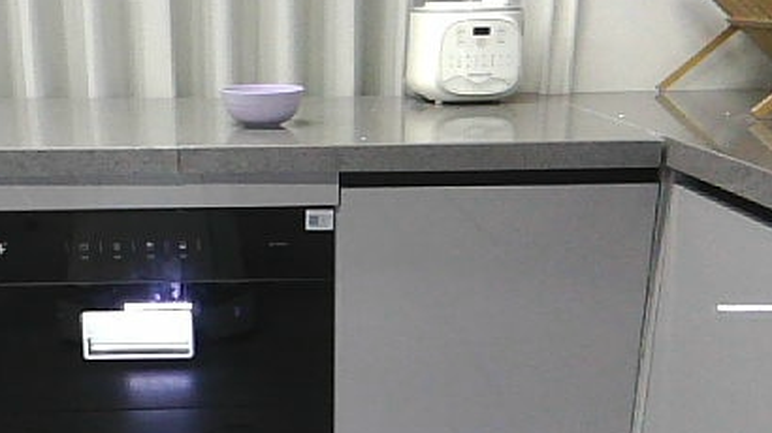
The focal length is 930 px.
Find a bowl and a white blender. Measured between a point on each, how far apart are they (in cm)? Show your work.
Bowl: at (253, 104), depth ~ 140.6 cm
White blender: at (467, 6), depth ~ 167.3 cm
Gap in the image plane ~ 43.5 cm
Depth gap = 167.3 - 140.6 = 26.7 cm
Straight-line distance = sqrt(gap in the image plane**2 + depth gap**2) = sqrt(43.5**2 + 26.7**2) = 51.0 cm
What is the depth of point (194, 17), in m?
1.867
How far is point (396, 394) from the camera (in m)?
1.420
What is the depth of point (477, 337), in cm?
139.3
